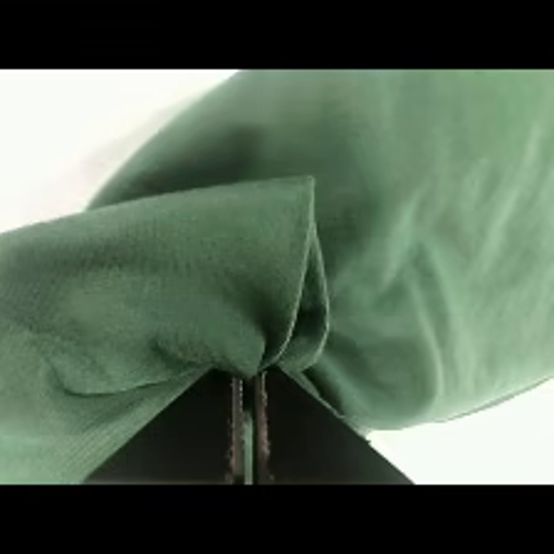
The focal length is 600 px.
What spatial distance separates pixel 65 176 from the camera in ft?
0.578

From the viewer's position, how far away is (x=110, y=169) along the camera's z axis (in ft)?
0.597

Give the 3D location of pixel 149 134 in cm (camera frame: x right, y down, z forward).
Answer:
(-3.3, -4.7, 18.3)

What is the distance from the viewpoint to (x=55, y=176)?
6.89 inches

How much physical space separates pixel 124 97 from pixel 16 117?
31 millimetres

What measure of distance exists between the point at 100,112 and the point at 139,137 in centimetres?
1.4

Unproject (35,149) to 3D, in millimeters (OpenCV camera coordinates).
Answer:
(-63, -39, 168)

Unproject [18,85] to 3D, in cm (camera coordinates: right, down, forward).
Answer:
(-6.4, -5.4, 15.8)

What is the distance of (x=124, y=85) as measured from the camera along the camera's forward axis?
0.564ft

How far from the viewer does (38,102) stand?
0.533ft

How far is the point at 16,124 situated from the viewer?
16.2 centimetres

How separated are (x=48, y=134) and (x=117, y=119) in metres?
0.020

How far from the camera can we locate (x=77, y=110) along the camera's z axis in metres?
0.169

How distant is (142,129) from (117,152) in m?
0.010

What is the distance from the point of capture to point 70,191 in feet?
0.588

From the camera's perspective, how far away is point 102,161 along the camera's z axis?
0.180 m

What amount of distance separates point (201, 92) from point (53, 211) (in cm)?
5.8
